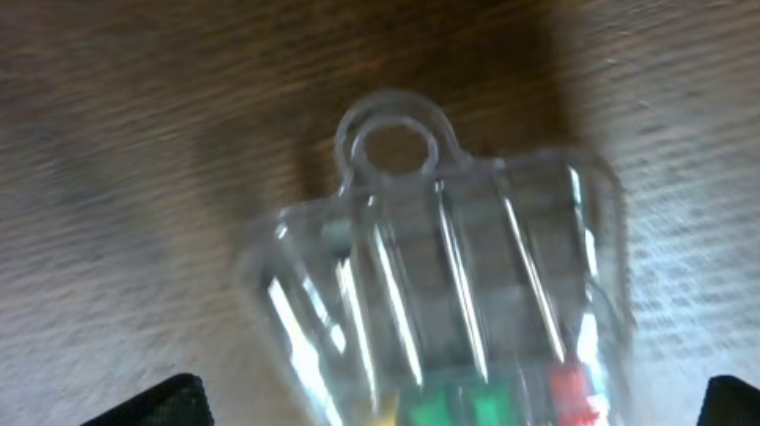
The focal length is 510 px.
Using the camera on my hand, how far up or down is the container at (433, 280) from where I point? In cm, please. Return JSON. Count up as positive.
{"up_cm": 0.8}
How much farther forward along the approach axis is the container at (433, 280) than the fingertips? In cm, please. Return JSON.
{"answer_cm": 3.0}
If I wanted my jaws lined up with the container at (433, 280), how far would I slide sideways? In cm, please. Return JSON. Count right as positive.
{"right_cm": -0.4}
